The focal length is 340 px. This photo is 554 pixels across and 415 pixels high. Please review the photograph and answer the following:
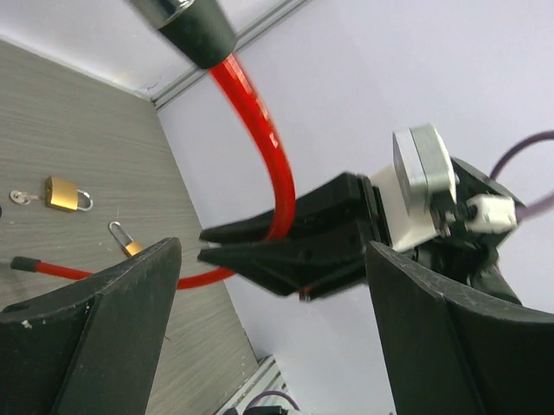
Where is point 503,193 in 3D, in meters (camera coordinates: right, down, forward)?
(0.163, -0.012, 0.242)

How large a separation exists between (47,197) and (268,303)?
514 millimetres

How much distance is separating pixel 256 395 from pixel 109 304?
28.20 inches

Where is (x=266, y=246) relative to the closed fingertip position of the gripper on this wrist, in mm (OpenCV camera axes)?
(-5, 9, 88)

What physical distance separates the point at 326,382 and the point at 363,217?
66.8 cm

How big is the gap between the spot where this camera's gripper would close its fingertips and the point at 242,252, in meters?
0.095

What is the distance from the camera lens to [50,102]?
0.582 m

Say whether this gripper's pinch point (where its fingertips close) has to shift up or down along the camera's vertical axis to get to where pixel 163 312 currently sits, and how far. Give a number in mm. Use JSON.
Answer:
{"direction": "down", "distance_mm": 21}

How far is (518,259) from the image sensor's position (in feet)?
2.107

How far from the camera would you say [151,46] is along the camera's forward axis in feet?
2.451

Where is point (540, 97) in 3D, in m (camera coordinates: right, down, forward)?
(0.499, -0.212, 0.636)

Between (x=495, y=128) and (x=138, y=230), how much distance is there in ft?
2.348

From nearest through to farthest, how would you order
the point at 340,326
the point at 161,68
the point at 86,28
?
1. the point at 86,28
2. the point at 340,326
3. the point at 161,68

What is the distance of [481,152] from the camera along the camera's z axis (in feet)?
2.195

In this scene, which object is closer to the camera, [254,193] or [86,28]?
[86,28]

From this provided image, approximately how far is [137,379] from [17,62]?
2.194 feet

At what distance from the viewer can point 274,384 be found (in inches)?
30.54

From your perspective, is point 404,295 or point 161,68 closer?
point 404,295

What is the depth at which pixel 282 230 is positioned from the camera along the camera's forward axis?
232 millimetres

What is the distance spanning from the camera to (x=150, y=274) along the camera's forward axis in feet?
0.367

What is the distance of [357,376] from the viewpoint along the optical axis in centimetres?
74.3

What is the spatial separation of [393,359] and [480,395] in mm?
46

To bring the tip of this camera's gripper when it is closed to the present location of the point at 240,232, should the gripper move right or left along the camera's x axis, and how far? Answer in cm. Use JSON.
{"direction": "left", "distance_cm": 2.5}

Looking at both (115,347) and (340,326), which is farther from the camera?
(340,326)

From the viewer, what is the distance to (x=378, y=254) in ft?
0.423

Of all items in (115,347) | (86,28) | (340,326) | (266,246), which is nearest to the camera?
(115,347)

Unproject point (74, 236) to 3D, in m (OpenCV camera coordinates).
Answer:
(-0.305, 0.041, 0.505)
